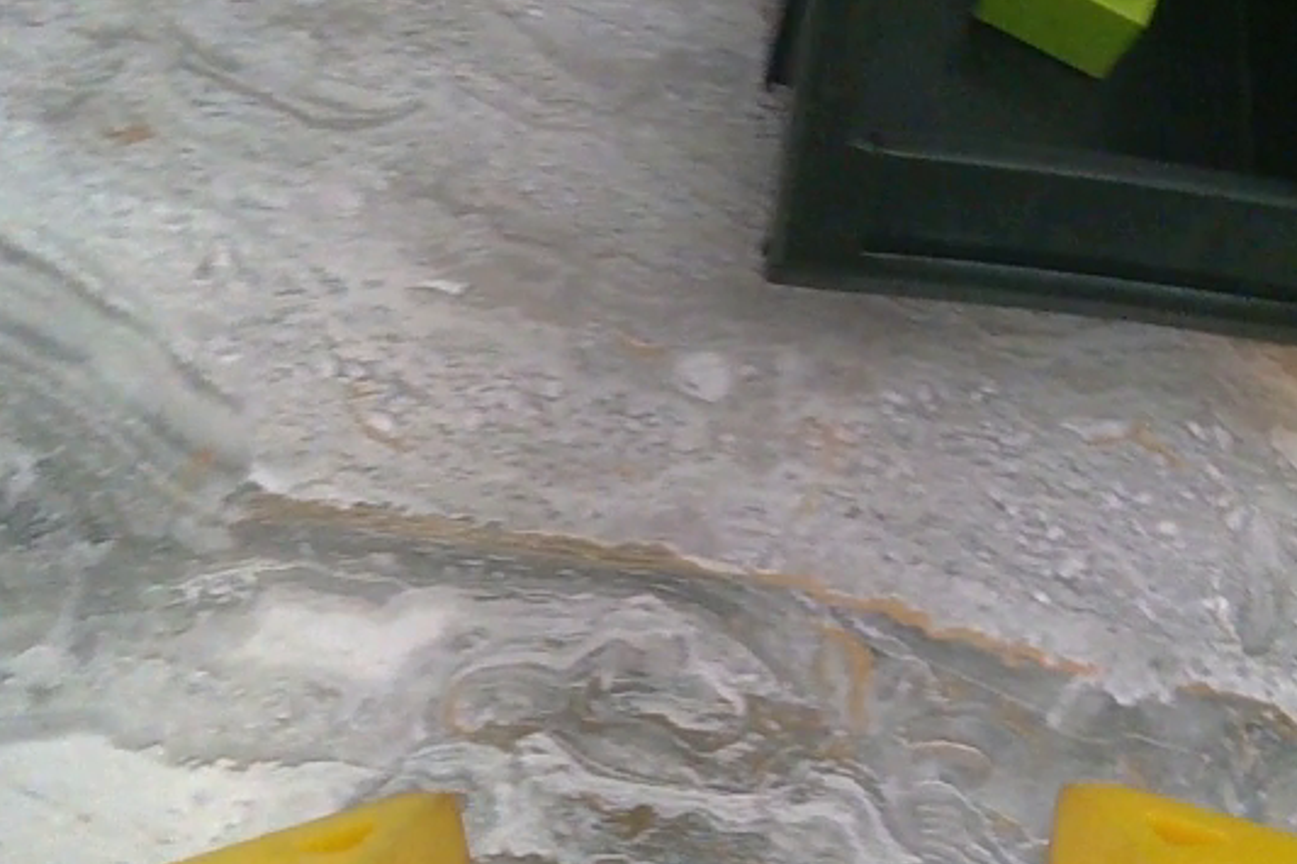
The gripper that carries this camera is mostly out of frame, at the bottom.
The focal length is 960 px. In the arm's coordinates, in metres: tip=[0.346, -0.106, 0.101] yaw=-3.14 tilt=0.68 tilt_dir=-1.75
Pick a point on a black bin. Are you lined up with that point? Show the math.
Black bin: pixel (1093, 239)
Spot straight below the gripper: (686, 776)
Gap right in the image ≈ 0.066 m
Gap up in the image ≈ 0.091 m
Image right, in the arm's axes = (cos(yaw), sin(yaw)) = (cos(-3.14), sin(-3.14)) = (-1.000, -0.002)
Image up, in the arm's axes = (-sin(yaw), cos(yaw)) = (0.002, -1.000)
Move = gap right · image right + gap up · image up = 0.066 · (-1.000, -0.002) + 0.091 · (0.002, -1.000) = (-0.066, -0.091) m
Goal = tip + move = (0.346, -0.106) + (-0.066, -0.091) = (0.280, -0.197) m
Length of the move = √((-0.066)² + (-0.091)²) = 0.112 m
Lined up (within 0.02 m)? 0.112 ≥ 0.02, so no
